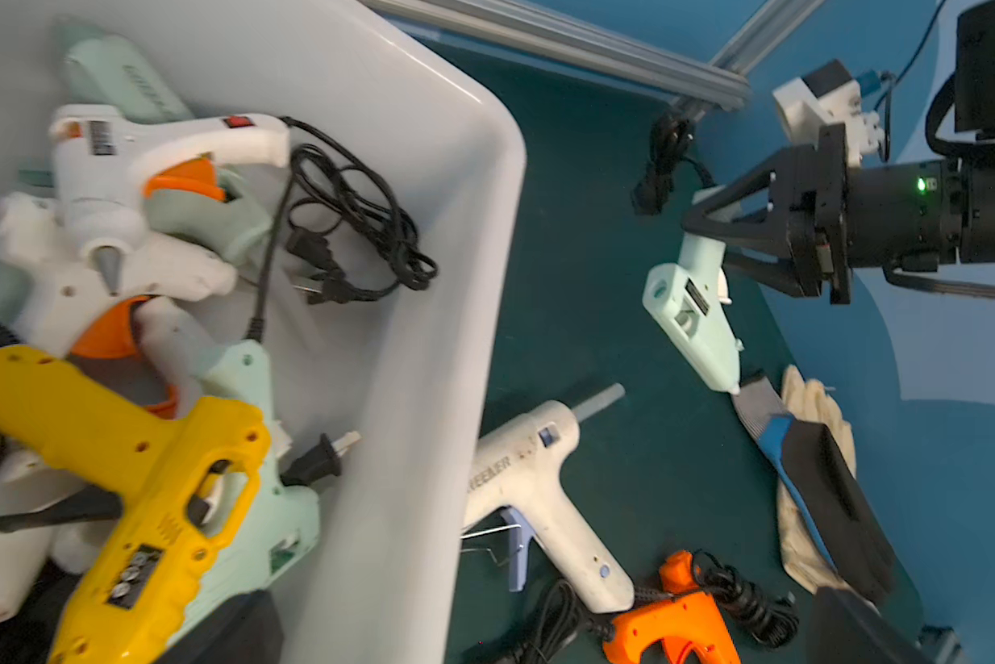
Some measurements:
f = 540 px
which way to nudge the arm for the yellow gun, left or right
Left.

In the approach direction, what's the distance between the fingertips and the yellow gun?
10.7cm.

